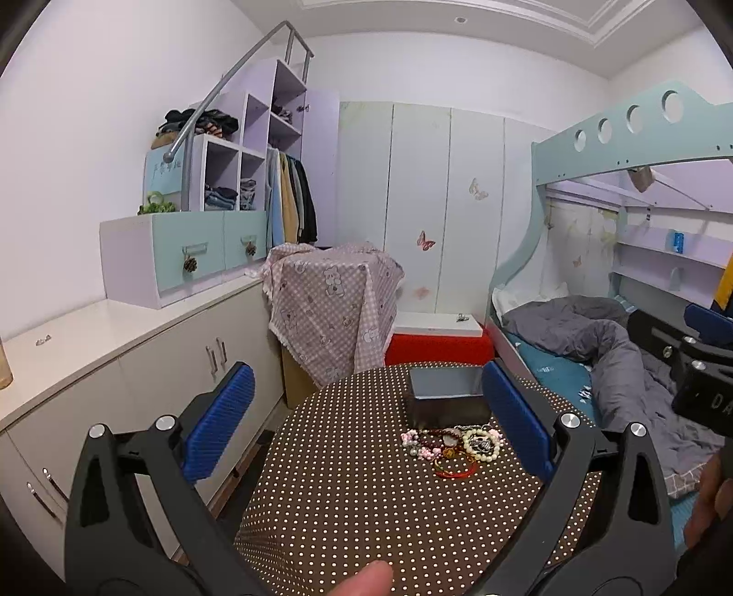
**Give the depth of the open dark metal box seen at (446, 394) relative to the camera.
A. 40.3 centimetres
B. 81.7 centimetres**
A

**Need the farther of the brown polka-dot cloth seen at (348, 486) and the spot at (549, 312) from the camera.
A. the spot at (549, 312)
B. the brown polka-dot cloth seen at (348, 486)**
A

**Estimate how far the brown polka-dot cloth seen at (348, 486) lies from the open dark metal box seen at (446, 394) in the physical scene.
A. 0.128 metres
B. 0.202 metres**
B

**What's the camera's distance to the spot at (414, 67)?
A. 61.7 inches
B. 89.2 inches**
A

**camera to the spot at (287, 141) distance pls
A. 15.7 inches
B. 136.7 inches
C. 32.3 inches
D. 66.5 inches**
D

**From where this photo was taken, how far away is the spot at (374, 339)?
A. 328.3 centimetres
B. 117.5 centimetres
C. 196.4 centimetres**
B

